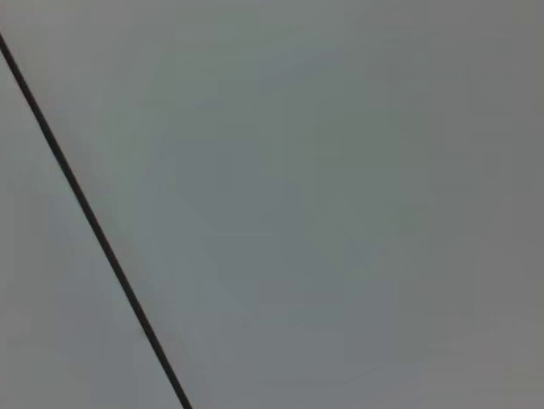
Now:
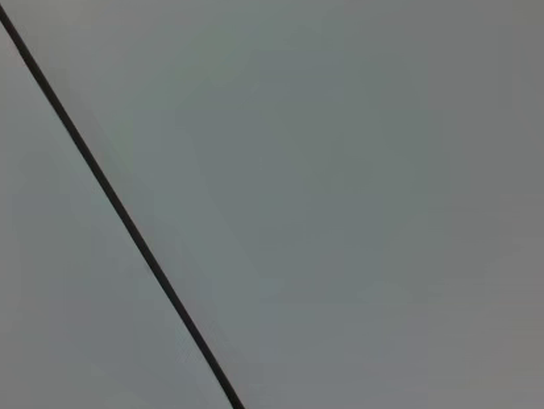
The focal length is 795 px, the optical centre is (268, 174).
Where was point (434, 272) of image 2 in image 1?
[409, 354]
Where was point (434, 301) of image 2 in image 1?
[407, 381]
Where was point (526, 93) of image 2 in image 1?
[500, 193]
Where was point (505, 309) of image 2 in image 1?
[473, 392]
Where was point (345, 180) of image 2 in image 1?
[331, 263]
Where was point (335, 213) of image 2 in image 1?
[320, 293]
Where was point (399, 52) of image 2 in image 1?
[386, 149]
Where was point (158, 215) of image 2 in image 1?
[158, 286]
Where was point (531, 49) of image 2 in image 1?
[506, 154]
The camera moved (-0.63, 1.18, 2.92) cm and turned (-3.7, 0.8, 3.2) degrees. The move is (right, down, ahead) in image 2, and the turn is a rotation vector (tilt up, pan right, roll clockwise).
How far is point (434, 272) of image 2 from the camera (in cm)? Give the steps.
Same point in image 1: (409, 354)
Lens distortion: small
With the camera's turn undone = (409, 354) rotated by (3.7, -0.8, -3.2) degrees = (404, 293)
Shift in x = 404 - 434 = -30 px
Pixels from centre = 404 - 268 = 136 px
Depth = (focal length · move right - pixels from centre · move ahead) / shift = (795 · (-0.63) - 136 · 2.92) / (-30) = (-500.85 - 397.12) / (-30) = -897.97 / (-30) = 29.9 cm
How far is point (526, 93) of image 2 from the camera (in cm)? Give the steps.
Same point in image 1: (500, 193)
Lens distortion: small
With the camera's turn undone = (500, 193) rotated by (3.7, -0.8, -3.2) degrees = (488, 129)
Shift in x = 488 - 526 = -38 px
Pixels from centre = 488 - 268 = 220 px
Depth = (focal length · move right - pixels from centre · move ahead) / shift = (795 · (-0.63) - 220 · 2.92) / (-38) = (-500.85 - 642.4) / (-38) = -1143.25 / (-38) = 30.1 cm
